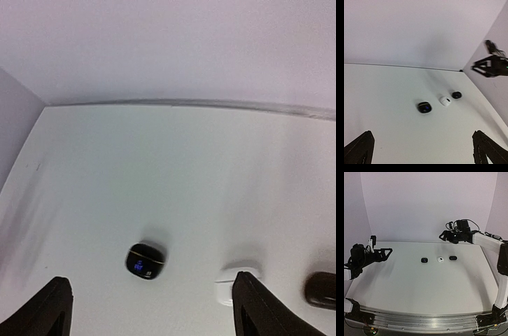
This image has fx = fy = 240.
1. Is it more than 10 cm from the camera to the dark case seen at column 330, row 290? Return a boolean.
True
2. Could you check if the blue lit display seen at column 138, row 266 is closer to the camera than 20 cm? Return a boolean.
False
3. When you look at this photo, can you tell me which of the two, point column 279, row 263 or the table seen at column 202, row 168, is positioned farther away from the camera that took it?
The table seen at column 202, row 168
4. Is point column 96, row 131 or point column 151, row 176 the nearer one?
Point column 151, row 176
